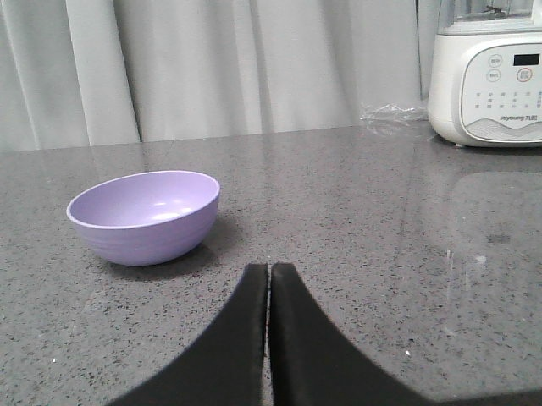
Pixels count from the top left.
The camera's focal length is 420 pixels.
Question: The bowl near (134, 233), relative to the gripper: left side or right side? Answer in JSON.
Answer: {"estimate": "left"}

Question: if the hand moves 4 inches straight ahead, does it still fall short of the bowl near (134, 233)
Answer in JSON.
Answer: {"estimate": true}

